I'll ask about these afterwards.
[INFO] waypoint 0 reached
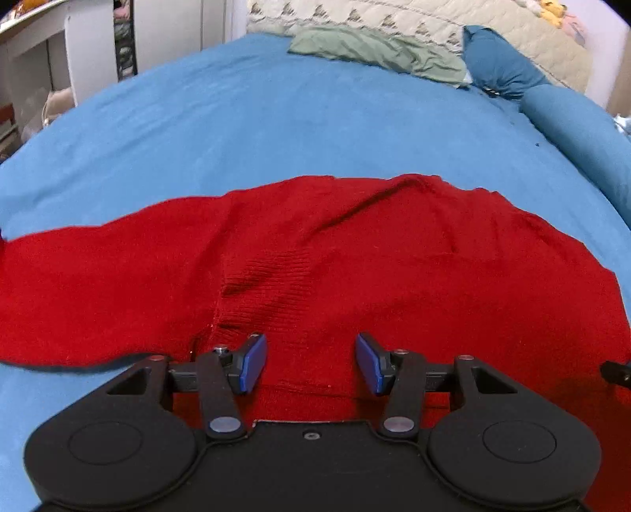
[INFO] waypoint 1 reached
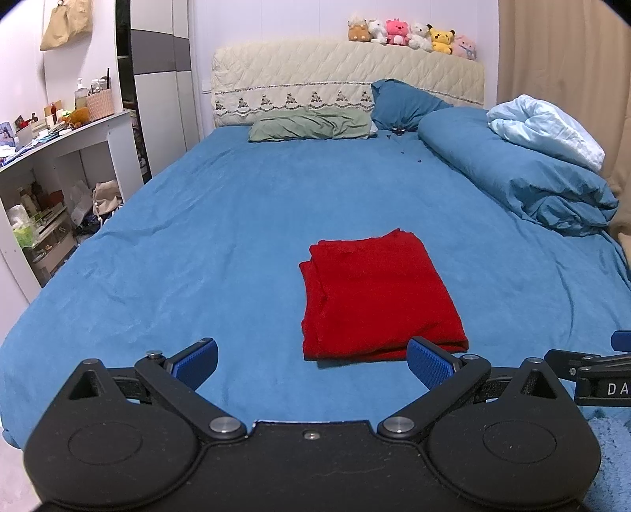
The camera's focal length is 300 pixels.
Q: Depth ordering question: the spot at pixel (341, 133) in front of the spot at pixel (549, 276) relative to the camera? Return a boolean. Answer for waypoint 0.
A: False
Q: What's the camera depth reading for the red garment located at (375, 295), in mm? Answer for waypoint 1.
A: From where the picture was taken, the red garment located at (375, 295) is about 416 millimetres away.
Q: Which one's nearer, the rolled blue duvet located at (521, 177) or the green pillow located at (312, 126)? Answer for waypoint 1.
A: Comparing the rolled blue duvet located at (521, 177) with the green pillow located at (312, 126), the nearer to the camera is the rolled blue duvet.
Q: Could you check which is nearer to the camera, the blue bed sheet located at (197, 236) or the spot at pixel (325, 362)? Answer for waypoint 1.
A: The nearer to the camera, of the blue bed sheet located at (197, 236) and the spot at pixel (325, 362), is the spot at pixel (325, 362).
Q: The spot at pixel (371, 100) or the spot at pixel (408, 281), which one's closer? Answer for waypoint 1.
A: Depth-wise, of the spot at pixel (408, 281) and the spot at pixel (371, 100), the nearer is the spot at pixel (408, 281).
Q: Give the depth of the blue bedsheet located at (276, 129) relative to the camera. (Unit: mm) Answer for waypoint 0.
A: The depth at the blue bedsheet located at (276, 129) is 319 millimetres.
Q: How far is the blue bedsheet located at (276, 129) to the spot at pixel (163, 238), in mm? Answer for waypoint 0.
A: Taking depth into account, the blue bedsheet located at (276, 129) and the spot at pixel (163, 238) are 211 millimetres apart.
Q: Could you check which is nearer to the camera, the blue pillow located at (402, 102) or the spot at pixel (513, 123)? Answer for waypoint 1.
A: When the blue pillow located at (402, 102) and the spot at pixel (513, 123) are compared by distance to the camera, the closer is the spot at pixel (513, 123).
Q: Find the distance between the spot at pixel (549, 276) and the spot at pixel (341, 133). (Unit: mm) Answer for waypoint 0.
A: The Euclidean distance from the spot at pixel (549, 276) to the spot at pixel (341, 133) measures 283 millimetres.
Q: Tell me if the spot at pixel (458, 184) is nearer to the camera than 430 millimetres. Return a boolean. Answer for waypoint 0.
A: True
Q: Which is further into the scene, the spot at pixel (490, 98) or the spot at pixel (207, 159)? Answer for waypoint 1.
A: Ranking the spot at pixel (490, 98) and the spot at pixel (207, 159) by depth, the farther comes out as the spot at pixel (490, 98).
